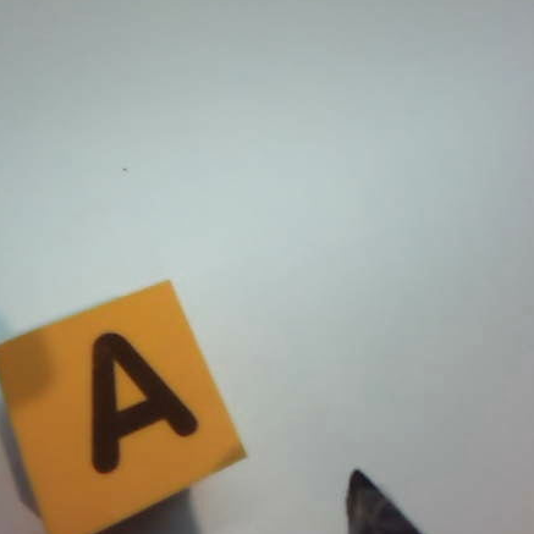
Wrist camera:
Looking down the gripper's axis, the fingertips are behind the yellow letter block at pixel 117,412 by 3.6cm.
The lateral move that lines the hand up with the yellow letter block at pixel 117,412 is 1.1cm to the left.
